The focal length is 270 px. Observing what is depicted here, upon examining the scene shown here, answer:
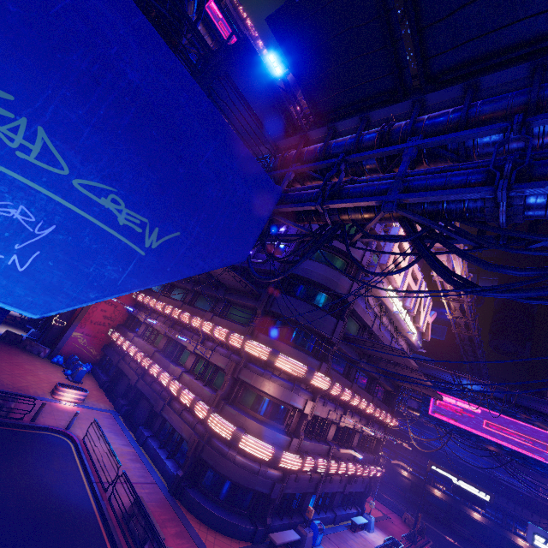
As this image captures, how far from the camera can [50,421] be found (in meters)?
16.6

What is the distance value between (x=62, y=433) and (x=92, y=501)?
580 cm

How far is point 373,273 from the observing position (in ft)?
27.6

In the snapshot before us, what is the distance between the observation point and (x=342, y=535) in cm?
2041

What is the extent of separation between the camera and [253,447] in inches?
583

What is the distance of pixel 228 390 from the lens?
17328 millimetres

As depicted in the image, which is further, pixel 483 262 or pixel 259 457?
pixel 259 457

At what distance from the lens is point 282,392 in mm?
16359

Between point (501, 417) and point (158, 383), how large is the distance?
1265 inches

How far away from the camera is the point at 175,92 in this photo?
6242 mm

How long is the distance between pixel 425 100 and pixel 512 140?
314 cm

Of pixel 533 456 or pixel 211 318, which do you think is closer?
pixel 211 318

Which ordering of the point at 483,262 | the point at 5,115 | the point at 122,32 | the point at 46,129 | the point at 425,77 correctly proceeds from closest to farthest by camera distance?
the point at 5,115 < the point at 46,129 < the point at 122,32 < the point at 483,262 < the point at 425,77

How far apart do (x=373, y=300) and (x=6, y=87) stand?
68.1ft

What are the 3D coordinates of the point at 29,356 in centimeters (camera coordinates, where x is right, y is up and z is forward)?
(-2226, -752, 2495)

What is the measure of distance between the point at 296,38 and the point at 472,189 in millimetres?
8365

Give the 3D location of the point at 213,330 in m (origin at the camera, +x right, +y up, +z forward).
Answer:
(-4.38, -4.13, 19.89)

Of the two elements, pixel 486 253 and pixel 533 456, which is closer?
pixel 533 456

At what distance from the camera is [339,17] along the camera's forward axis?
29.2 feet

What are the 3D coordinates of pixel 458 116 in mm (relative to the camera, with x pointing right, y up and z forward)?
(5630, 4794, 8359)

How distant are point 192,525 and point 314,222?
15984mm

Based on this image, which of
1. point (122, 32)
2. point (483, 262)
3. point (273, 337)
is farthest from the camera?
point (273, 337)

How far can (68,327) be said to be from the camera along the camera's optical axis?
2775cm
